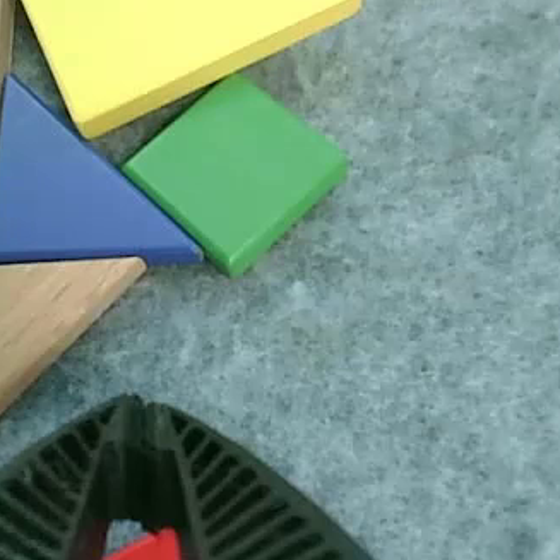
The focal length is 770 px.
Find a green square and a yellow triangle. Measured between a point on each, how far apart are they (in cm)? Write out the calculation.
Green square: at (238, 170), depth ≈ 16.3 cm
Yellow triangle: at (160, 14), depth ≈ 17.1 cm
Difference across the image ≈ 3.9 cm
Depth difference = 17.1 − 16.3 = 0.8 cm
Distance = √(difference across the image² + depth difference²) = √(3.9² + 0.8²) = 4.0 cm
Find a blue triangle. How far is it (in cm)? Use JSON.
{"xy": [57, 196], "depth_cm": 16.7}
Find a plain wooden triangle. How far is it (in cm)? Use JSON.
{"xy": [35, 321], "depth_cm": 15.8}
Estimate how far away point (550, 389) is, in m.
0.15
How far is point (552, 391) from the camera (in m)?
0.15
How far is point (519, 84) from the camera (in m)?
0.17
